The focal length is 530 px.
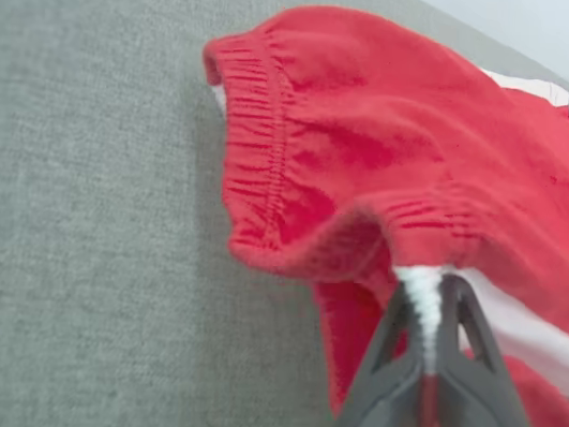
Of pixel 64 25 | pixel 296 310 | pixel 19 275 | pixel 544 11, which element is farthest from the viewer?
pixel 544 11

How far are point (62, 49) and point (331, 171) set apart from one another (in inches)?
3.97

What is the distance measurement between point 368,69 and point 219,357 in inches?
5.13

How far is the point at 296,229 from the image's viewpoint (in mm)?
174

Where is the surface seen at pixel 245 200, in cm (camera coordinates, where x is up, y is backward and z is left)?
(0.4, -17.6, 1.1)

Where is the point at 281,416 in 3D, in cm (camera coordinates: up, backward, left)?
(-6.2, -15.8, 0.1)

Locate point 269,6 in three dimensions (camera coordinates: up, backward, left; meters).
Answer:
(0.105, -0.290, 0.005)

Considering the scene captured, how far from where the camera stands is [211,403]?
15.3 centimetres

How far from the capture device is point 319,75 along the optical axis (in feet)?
0.679

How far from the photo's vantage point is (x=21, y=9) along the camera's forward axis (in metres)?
0.213

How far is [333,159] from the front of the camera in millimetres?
188

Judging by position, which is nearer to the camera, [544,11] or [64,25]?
[64,25]

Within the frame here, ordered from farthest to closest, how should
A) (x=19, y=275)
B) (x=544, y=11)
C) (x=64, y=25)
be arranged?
(x=544, y=11) → (x=64, y=25) → (x=19, y=275)

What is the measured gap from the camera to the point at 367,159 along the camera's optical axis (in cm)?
19.0

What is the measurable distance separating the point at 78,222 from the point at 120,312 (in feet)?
0.099

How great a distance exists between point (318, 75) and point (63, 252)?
10.7 centimetres

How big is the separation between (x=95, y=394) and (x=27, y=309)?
28mm

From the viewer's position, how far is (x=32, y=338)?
0.147m

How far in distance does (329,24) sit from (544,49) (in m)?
0.587

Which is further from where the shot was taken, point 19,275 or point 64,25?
point 64,25

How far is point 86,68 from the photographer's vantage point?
0.677ft

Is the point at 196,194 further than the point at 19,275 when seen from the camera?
Yes

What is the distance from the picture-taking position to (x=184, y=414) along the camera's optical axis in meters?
0.149
